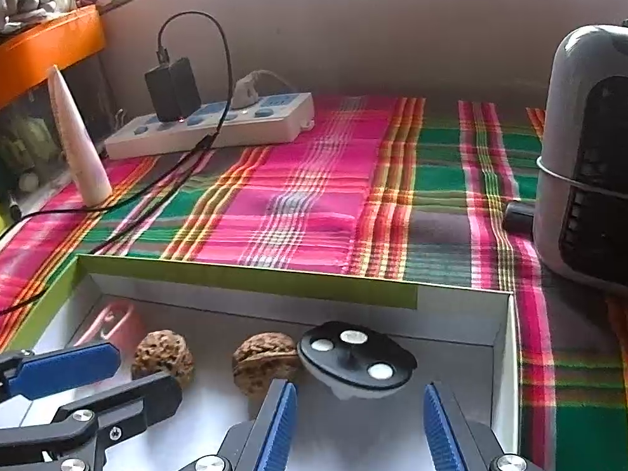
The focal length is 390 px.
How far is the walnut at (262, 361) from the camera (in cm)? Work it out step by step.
Physical size ≈ 2.8 cm
Edges: (234, 376), (295, 346)
Size in pixels = √((295 - 234)² + (376 - 346)²) = 68 px
Depth = focal length × physical size / size in pixels = 390 × 2.8 / 68 = 16.1 cm
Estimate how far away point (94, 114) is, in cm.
45.3
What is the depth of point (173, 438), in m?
0.150
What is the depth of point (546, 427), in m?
0.140
